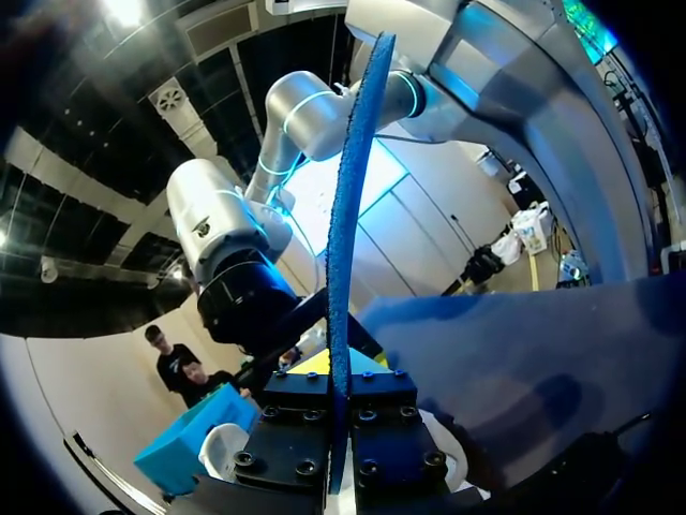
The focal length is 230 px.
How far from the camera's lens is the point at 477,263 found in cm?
197.2

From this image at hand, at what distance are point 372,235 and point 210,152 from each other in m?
3.919

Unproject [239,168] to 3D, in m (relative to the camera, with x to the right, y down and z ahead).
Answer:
(-2.118, -1.957, 4.104)

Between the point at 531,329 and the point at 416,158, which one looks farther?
the point at 416,158

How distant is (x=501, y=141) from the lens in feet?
1.241

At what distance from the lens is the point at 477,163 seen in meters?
2.157

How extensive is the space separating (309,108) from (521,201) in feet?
7.894

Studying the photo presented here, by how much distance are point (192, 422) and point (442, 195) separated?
260.6cm

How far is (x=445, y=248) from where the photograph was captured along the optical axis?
2.216m

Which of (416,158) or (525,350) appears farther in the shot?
(416,158)

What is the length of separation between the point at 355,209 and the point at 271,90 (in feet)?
1.426

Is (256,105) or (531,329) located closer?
(531,329)

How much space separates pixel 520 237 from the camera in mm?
1553

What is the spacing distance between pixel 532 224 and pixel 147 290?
25.456 ft

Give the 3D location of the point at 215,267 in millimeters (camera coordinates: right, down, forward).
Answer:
(-128, 5, 208)

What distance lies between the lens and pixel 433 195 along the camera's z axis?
222.6 cm

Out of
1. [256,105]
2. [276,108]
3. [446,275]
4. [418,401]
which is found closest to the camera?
[418,401]

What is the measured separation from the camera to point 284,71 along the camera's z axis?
3174 millimetres

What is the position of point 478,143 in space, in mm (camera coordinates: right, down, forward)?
(338, -295, 426)

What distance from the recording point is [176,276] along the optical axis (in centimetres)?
505.5

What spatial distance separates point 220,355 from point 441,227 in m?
2.931

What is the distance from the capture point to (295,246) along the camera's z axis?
2.234 m

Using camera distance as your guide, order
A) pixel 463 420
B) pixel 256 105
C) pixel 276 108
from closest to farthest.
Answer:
pixel 463 420 < pixel 276 108 < pixel 256 105
